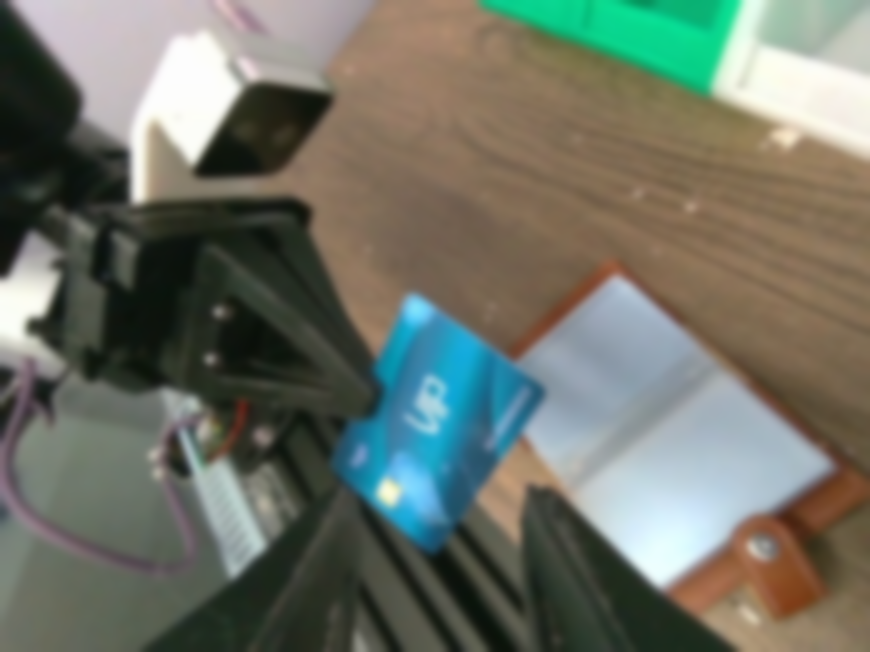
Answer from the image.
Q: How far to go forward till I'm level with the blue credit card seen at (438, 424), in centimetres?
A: About 7.4 centimetres
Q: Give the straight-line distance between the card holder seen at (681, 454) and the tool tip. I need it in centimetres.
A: About 17.5 centimetres
